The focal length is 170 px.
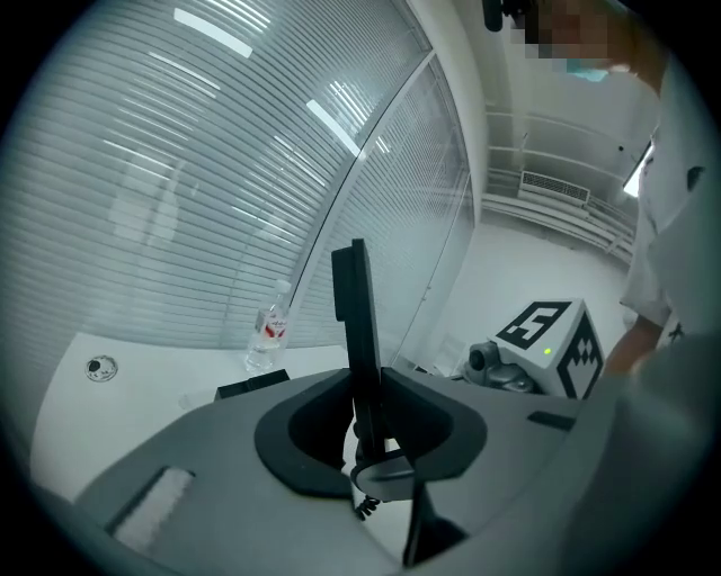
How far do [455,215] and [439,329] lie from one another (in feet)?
4.783

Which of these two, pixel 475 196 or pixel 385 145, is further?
pixel 475 196

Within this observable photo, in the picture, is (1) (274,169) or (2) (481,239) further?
(2) (481,239)

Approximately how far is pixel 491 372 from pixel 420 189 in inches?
36.79

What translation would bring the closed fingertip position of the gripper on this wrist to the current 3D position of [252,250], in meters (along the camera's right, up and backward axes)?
(-0.282, 0.145, -0.267)

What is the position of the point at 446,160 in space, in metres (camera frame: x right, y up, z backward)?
(0.561, 0.850, -0.912)

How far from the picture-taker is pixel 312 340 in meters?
0.627

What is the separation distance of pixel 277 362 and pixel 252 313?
15.6cm

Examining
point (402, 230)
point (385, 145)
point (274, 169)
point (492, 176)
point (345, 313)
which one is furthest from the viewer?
point (492, 176)

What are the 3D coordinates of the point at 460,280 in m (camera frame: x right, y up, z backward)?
(1.326, 0.086, -2.129)

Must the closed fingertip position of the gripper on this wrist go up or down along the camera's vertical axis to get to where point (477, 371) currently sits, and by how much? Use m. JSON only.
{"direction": "down", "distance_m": 0.019}

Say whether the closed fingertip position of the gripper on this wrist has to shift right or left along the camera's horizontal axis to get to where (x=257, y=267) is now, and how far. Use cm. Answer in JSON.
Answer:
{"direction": "left", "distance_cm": 28.2}

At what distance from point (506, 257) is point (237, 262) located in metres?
2.820

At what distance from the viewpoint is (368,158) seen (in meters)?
0.511

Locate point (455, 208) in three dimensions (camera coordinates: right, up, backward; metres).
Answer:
(0.791, 0.669, -1.268)

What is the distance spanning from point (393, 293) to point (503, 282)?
1.944 metres

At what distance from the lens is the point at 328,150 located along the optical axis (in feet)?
1.324

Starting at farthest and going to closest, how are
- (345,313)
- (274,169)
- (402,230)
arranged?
(402,230), (274,169), (345,313)

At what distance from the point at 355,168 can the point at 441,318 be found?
2142 mm

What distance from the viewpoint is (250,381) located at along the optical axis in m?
0.205

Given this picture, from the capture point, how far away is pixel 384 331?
105.2 centimetres

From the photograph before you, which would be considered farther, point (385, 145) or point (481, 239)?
point (481, 239)

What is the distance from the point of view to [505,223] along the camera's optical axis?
6.656 ft

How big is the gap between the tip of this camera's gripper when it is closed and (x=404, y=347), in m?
1.485

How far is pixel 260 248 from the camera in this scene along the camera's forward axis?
0.390m

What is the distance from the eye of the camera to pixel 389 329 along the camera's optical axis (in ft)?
3.547

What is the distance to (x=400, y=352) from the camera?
1425 millimetres
